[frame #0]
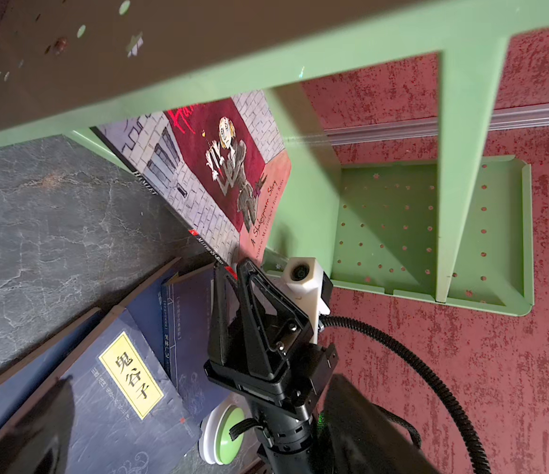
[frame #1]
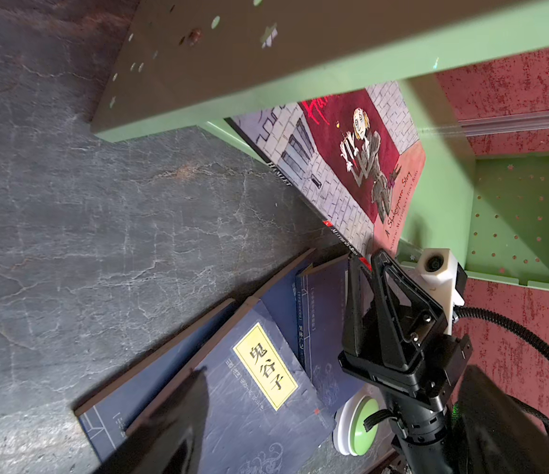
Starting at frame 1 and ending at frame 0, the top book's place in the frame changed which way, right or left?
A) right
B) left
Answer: B) left
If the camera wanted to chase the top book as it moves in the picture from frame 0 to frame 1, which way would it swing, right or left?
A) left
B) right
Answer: B) right
